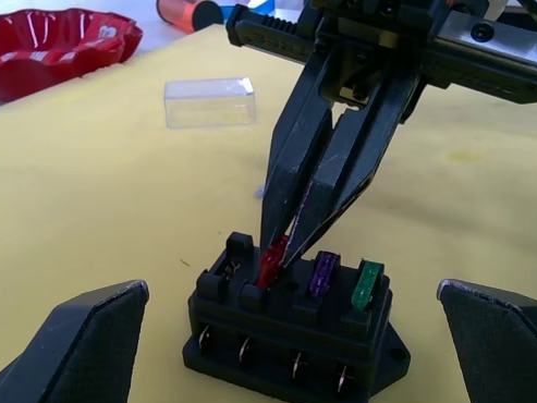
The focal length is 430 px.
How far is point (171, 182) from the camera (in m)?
0.259
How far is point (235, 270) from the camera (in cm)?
15.0
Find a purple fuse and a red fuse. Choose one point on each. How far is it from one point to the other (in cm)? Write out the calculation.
Purple fuse: at (326, 260), depth ≈ 13.9 cm
Red fuse: at (272, 256), depth ≈ 14.3 cm
Gap in the image plane ≈ 1.7 cm
Depth gap = 14.3 - 13.9 = 0.4 cm
Distance = √(gap in the image plane² + depth gap²) = √(1.7² + 0.4²) = 1.7 cm
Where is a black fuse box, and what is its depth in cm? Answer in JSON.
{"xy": [319, 354], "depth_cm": 13.2}
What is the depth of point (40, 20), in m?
0.500
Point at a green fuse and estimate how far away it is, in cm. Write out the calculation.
Position in the image: (369, 271)
Edge pixels: (356, 310), (373, 262)
Span in the image = √((373 - 356)² + (310 - 262)²) = 51 px
Actual span ≈ 1.6 cm
Distance = focal length × actual span / span in the image = 430 × 1.6 / 51 = 13.5 cm
